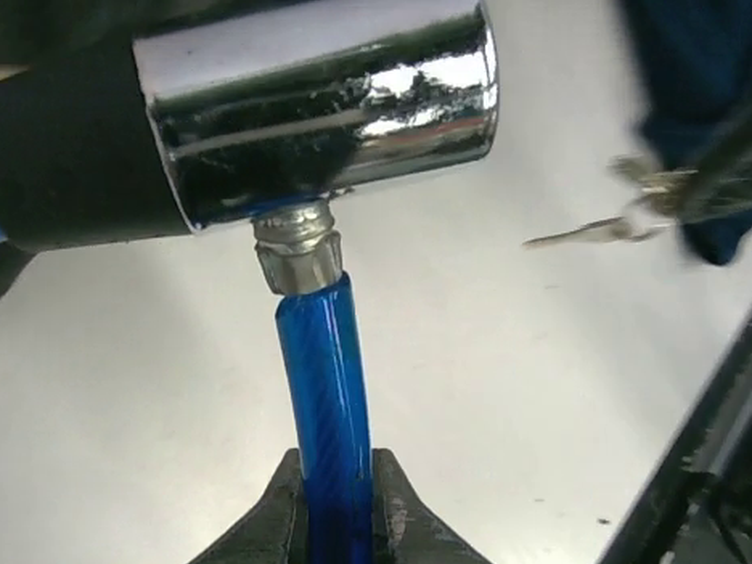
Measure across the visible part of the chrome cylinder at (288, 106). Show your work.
True size ≈ 3.9 cm
Endpoints: (156, 138), (495, 57)
Size in pixels = √((495 − 156)² + (138 − 57)²) = 349 px
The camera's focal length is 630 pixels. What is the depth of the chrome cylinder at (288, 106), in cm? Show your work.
Distance = focal length × true size / size in pixels = 630 × 3.9 / 349 = 7.0 cm
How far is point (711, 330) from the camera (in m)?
0.475
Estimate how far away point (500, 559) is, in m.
0.337
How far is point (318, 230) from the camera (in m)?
0.085
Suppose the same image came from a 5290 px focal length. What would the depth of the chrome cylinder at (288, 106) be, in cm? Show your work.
Distance = focal length × true size / size in pixels = 5290 × 3.9 / 349 = 59.1 cm
